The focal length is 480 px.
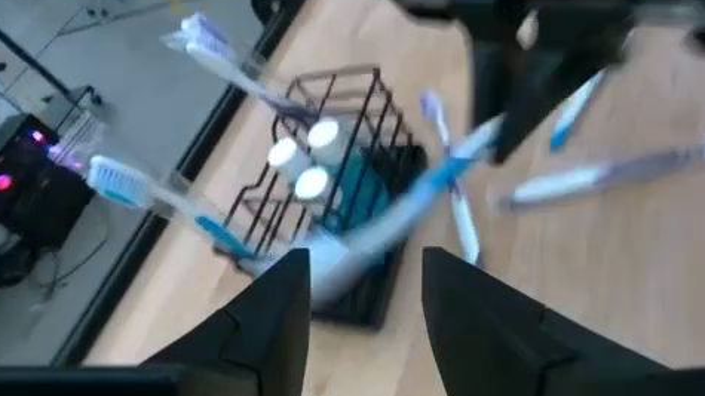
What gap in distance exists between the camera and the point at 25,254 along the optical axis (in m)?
2.354

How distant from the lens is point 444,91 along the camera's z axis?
44.0 cm

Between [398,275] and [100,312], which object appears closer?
[398,275]

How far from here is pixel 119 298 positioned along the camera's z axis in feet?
1.523

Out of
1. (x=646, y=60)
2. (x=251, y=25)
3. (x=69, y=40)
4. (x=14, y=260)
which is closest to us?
(x=646, y=60)

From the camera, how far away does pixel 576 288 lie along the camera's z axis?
29.2cm

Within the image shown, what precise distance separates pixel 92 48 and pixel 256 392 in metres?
4.746

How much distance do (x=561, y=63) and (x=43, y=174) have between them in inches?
106.38

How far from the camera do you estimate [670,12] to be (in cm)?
19.5

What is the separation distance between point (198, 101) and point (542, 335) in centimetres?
270.6

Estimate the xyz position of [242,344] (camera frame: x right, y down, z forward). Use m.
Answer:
(-0.015, 0.019, 0.063)

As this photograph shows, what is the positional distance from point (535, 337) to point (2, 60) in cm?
453.8

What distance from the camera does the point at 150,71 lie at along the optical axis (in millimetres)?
3092

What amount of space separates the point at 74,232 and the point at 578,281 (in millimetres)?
2505

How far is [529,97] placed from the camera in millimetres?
235

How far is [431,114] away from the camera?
423 mm

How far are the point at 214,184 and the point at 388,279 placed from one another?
25.8cm

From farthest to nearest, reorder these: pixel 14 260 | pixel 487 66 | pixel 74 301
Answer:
pixel 14 260 → pixel 74 301 → pixel 487 66

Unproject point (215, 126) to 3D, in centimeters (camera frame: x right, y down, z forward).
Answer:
(-16.3, -8.5, 55.9)

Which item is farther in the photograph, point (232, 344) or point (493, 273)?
point (493, 273)

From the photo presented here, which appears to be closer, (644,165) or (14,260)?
(644,165)

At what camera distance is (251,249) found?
28.9 centimetres

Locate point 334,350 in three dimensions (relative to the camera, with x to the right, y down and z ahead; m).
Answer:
(-0.013, 0.105, 0.336)
